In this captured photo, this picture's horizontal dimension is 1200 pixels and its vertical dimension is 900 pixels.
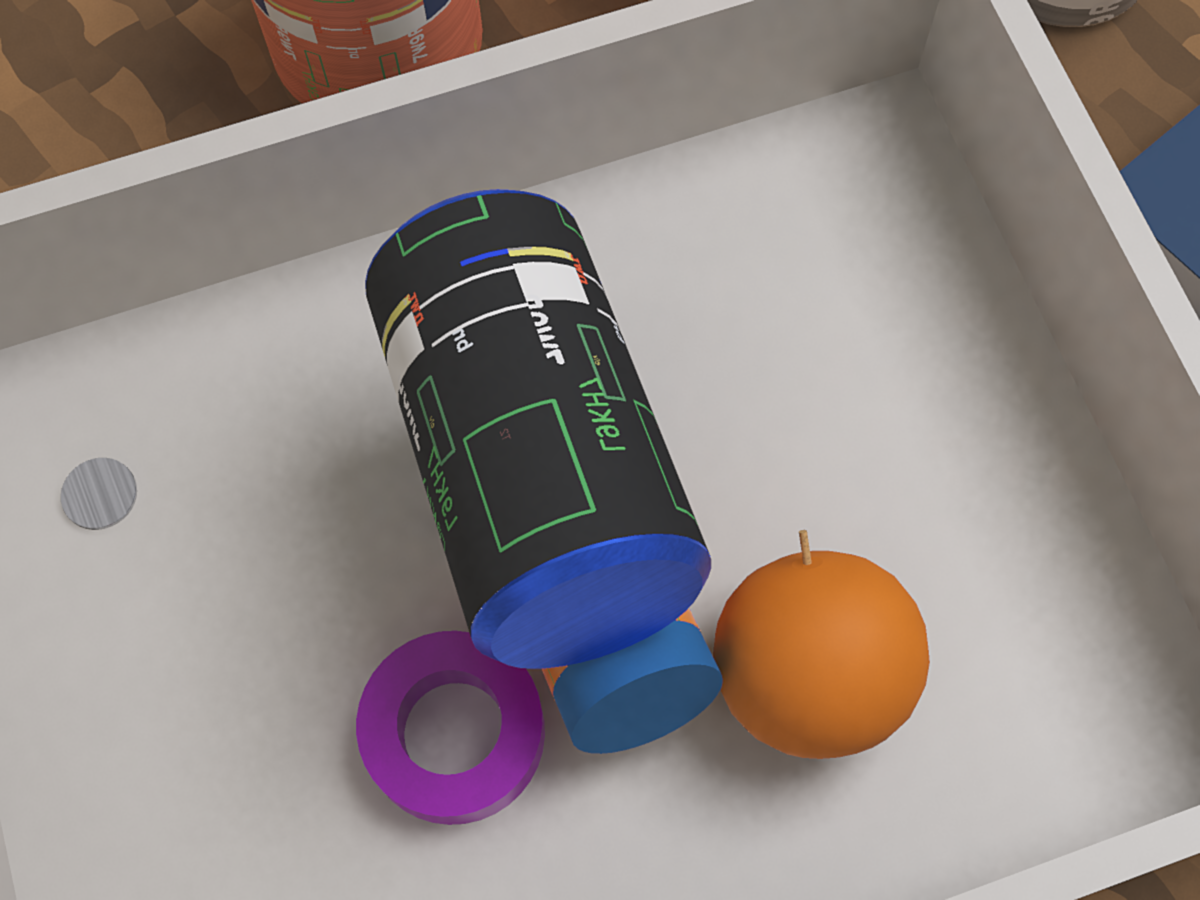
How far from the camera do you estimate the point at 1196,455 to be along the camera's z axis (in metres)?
0.465

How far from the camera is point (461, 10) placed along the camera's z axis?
540 mm

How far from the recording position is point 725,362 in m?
0.535

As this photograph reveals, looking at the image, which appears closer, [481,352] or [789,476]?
[481,352]

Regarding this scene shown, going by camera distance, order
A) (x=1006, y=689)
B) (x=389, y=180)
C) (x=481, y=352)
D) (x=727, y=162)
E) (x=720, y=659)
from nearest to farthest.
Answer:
(x=481, y=352)
(x=720, y=659)
(x=1006, y=689)
(x=389, y=180)
(x=727, y=162)

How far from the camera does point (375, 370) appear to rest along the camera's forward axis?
535 mm

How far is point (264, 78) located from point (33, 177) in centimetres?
9.2

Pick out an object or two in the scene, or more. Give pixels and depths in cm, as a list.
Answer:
- can (532, 432): 39.3 cm

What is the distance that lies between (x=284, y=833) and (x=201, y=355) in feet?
0.549

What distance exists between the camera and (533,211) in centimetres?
43.3

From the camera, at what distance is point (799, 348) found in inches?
21.14

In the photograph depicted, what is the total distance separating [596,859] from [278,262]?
234mm

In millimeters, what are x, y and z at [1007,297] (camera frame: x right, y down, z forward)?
(143, -53, 543)

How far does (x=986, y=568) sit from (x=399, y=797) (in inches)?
7.97

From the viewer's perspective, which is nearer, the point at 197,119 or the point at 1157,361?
the point at 1157,361

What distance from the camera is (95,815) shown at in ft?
1.582

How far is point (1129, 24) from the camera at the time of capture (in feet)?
1.925

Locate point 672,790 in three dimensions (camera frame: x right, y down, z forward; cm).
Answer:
(2.3, 10.6, 48.3)
